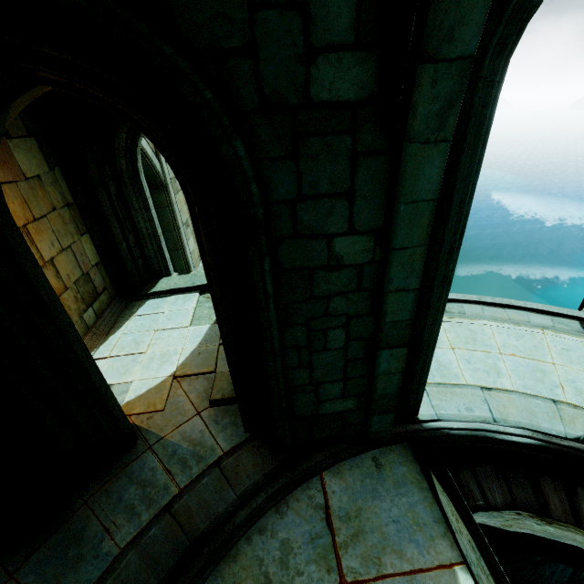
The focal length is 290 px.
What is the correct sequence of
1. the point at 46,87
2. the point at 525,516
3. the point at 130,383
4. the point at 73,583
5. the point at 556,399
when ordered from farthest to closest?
the point at 130,383
the point at 556,399
the point at 525,516
the point at 73,583
the point at 46,87

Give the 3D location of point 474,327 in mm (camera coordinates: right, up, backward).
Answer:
(4026, -773, -6426)

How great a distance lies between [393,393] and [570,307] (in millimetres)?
45895

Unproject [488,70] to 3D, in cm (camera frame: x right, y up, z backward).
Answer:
(153, 172, -227)

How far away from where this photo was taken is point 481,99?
237 cm

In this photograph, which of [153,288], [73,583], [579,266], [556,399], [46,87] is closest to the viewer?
[46,87]

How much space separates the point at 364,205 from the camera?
2.53m

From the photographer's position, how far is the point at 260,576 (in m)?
3.23

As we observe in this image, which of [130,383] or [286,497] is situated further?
[130,383]

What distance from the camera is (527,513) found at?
3883 millimetres

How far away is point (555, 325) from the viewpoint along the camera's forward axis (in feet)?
20.7

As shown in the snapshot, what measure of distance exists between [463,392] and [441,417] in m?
0.72

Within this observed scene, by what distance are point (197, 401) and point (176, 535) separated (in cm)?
197

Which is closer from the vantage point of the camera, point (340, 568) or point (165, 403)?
point (340, 568)

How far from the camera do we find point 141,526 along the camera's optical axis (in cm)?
365

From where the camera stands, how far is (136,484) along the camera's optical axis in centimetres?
408

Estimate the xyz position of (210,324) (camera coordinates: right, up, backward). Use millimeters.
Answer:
(-2017, -800, -7211)

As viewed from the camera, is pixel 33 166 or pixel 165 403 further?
pixel 33 166

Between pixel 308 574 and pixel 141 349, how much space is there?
5141 millimetres

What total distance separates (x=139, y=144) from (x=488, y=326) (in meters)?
9.53

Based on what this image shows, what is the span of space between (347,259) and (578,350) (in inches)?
234

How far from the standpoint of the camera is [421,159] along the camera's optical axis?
227cm

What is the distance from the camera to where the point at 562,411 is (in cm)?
460
